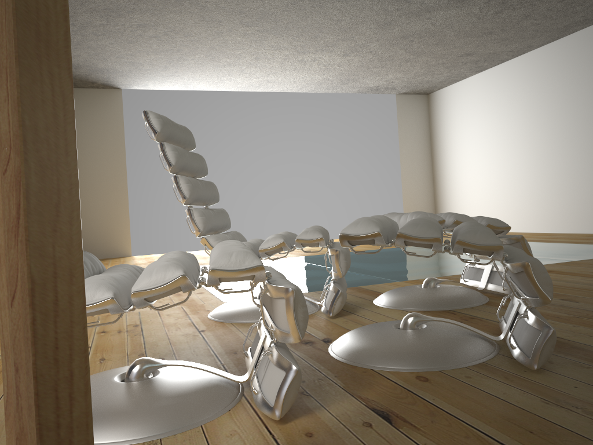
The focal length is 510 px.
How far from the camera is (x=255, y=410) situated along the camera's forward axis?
123cm

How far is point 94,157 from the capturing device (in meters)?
7.36

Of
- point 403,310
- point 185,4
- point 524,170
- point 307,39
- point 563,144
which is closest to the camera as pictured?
point 403,310

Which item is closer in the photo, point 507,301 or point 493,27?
point 507,301

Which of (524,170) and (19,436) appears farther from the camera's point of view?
(524,170)

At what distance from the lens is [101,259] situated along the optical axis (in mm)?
7125

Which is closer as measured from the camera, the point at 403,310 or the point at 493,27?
the point at 403,310

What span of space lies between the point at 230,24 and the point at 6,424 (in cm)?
517

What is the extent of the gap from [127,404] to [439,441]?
690 mm

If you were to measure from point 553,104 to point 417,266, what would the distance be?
4.00 metres

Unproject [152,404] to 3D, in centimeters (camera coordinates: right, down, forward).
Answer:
(-33, 45, 118)

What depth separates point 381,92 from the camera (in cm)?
884

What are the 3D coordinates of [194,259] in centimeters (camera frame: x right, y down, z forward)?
(-31, 16, 154)

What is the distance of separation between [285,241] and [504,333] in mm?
969

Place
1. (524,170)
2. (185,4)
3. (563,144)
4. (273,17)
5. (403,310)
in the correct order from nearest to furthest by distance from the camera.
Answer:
(403,310)
(185,4)
(273,17)
(563,144)
(524,170)

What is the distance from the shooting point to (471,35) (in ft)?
20.1

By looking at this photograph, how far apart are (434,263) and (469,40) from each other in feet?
11.4

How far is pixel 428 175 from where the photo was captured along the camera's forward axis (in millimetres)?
9163

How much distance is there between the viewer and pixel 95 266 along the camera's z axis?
4.72ft

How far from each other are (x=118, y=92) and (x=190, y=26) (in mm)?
2687

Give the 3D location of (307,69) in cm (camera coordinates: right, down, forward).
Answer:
(15, -190, 709)

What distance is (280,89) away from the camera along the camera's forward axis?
8145 millimetres

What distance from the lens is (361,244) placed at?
152cm
